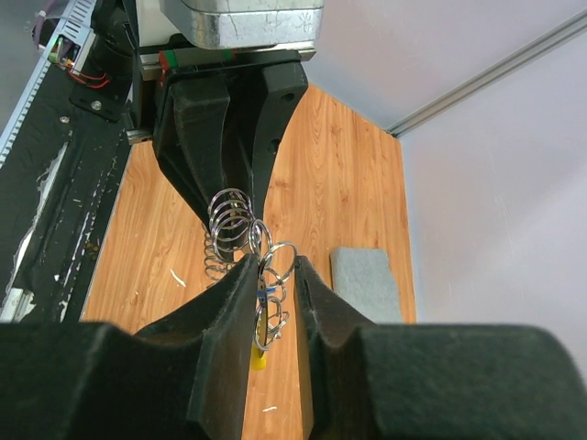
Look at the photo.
- closest to lens, the spot at pixel 445,128 or the spot at pixel 238,234: The spot at pixel 238,234
- the spot at pixel 487,269 observed depth: 0.774 m
- the spot at pixel 491,174-the spot at pixel 372,111 closer to camera: The spot at pixel 491,174
- nearest to cam (the spot at pixel 233,406|the spot at pixel 23,212): The spot at pixel 233,406
